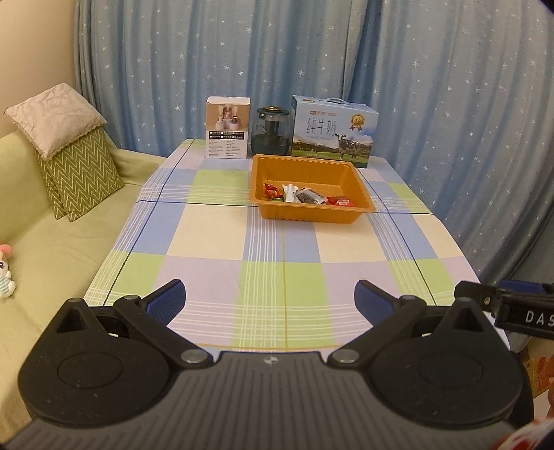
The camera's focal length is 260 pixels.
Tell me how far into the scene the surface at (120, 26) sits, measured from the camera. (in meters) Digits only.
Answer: 0.933
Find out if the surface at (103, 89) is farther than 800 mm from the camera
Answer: yes
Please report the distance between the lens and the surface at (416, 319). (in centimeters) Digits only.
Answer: 7.4
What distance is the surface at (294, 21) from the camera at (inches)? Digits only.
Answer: 32.2
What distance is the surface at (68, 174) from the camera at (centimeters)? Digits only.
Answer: 92.5
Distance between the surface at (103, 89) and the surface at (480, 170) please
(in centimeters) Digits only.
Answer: 204.7
